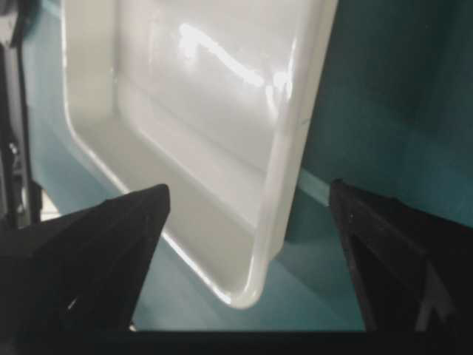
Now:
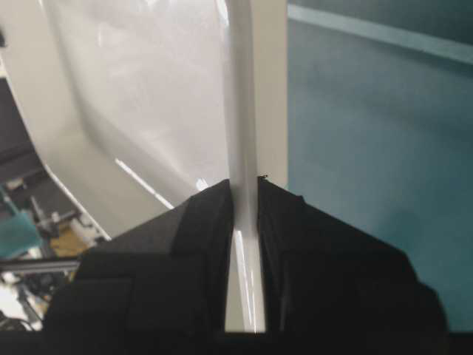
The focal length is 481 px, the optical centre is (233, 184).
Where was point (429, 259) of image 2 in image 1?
out of view
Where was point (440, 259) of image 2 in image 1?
out of view
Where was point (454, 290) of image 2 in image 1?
out of view
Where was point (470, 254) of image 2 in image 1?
out of view
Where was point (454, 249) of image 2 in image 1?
out of view
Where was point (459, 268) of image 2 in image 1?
out of view
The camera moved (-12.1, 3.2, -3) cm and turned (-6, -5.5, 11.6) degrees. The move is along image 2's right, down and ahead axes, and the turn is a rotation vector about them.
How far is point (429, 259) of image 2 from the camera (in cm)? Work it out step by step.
Same point in image 1: out of view, so can't triangulate
Depth ≈ 42.3 cm
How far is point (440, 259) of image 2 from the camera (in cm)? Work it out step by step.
Same point in image 1: out of view, so can't triangulate
Depth ≈ 41.3 cm
